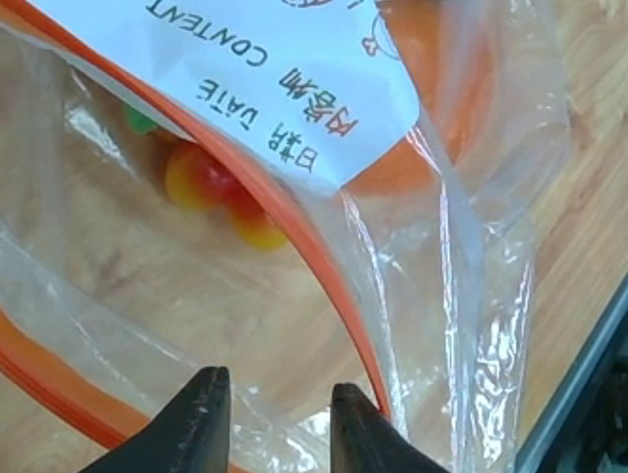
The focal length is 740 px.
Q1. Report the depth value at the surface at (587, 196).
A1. about 49.4 centimetres

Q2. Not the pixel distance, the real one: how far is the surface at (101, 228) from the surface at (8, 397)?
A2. about 6.0 centimetres

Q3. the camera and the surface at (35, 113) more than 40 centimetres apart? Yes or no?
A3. no

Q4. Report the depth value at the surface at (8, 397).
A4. about 20.3 centimetres

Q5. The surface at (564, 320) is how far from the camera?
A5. about 45.0 centimetres

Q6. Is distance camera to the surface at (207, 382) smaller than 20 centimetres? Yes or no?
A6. yes

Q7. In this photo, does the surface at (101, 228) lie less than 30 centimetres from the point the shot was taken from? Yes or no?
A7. yes

